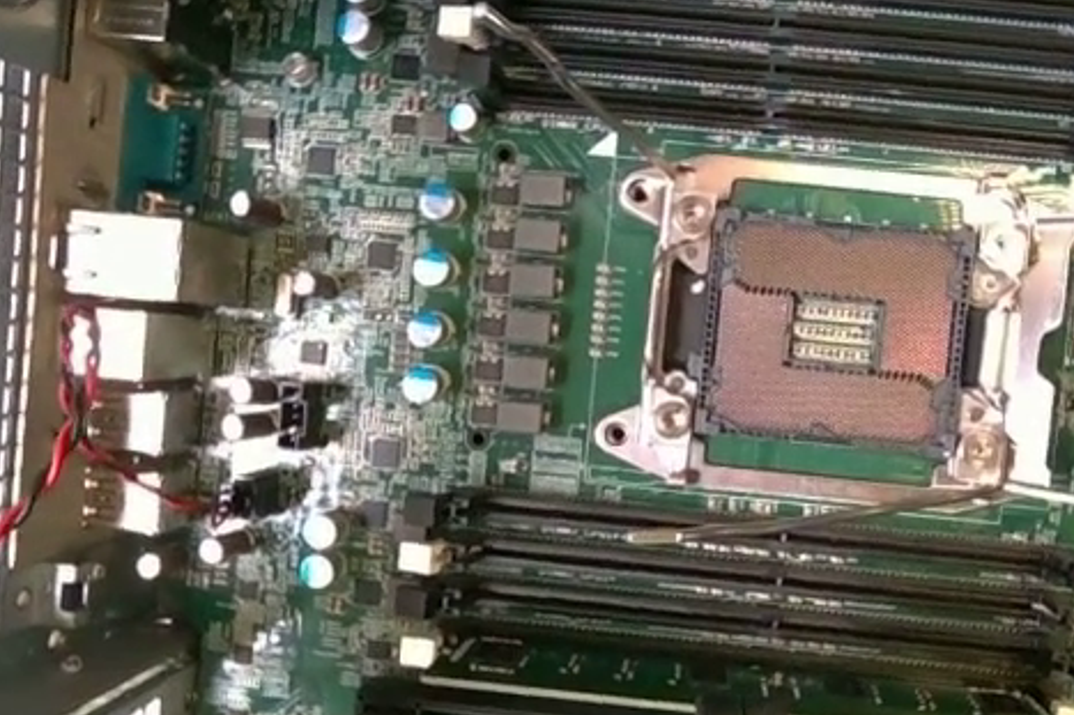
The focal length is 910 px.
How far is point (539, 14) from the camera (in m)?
0.204
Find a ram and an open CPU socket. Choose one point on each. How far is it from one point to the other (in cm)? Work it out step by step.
Ram: at (932, 681), depth ≈ 20.7 cm
Open CPU socket: at (840, 320), depth ≈ 20.8 cm
Offset in the image plane ≈ 8.5 cm
Depth offset = 20.8 − 20.7 = 0.1 cm
Straight-line distance = √(offset in the image plane² + depth offset²) = √(8.5² + 0.1²) = 8.5 cm
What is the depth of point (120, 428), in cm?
20.0
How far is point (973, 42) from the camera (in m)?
0.202
